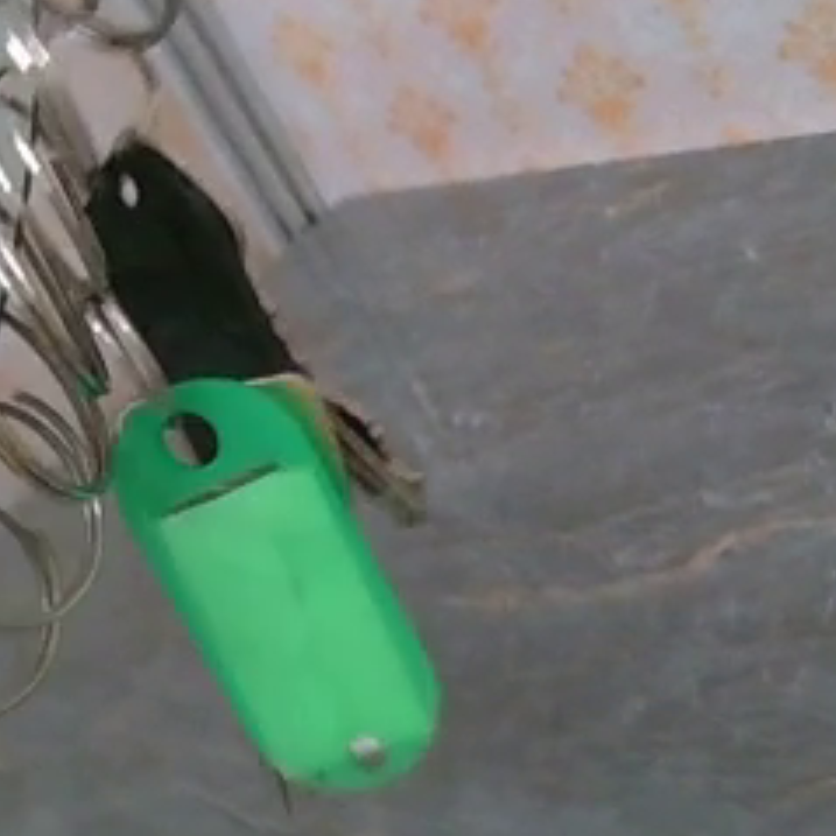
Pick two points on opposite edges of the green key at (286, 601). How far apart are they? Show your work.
Physical size ≈ 4.7 cm
Edges: (178, 385), (378, 785)
Apparent size = √((378 - 178)² + (785 - 385)²) = 447 px
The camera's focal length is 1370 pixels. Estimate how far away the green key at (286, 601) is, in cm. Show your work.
Depth = focal length · physical size / apparent size = 1370 · 4.7 / 447 = 14.4 cm
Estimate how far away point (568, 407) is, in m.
0.559
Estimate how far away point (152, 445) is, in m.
0.139
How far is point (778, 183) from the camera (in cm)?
63.3
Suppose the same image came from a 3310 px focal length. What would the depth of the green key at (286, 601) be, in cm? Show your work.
Depth = focal length · physical size / apparent size = 3310 · 4.7 / 447 = 34.8 cm
